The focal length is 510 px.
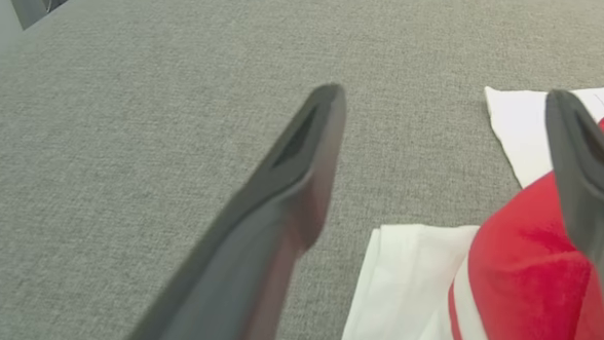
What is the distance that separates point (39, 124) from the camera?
0.308 m

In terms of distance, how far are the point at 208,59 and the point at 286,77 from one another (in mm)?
57

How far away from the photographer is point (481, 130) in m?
0.266

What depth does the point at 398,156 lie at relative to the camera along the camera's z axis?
25.9 cm

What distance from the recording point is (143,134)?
291 mm

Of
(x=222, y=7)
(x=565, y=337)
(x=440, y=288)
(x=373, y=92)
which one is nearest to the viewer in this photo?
(x=565, y=337)

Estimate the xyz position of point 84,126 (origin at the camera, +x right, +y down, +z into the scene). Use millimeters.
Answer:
(-114, -25, 302)

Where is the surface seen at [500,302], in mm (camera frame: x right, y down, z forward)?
(67, 46, 172)

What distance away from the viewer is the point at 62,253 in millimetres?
245

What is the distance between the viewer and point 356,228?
0.234m

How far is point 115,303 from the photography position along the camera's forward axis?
0.226m

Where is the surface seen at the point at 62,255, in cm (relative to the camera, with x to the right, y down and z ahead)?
(-9.7, 3.3, 24.5)

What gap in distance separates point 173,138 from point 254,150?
1.77 inches

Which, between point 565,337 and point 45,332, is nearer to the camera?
point 565,337

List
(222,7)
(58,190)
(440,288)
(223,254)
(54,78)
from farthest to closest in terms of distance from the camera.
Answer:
(222,7), (54,78), (58,190), (440,288), (223,254)

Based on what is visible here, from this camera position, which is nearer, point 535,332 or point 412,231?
point 535,332

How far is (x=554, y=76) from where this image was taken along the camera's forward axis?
0.298 meters

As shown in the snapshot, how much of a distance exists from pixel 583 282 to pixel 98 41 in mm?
335

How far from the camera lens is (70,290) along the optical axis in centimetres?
23.3

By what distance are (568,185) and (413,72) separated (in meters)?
0.237

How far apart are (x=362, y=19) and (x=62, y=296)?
24.4cm

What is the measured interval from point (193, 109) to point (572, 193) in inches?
9.75

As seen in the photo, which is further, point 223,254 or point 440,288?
point 440,288
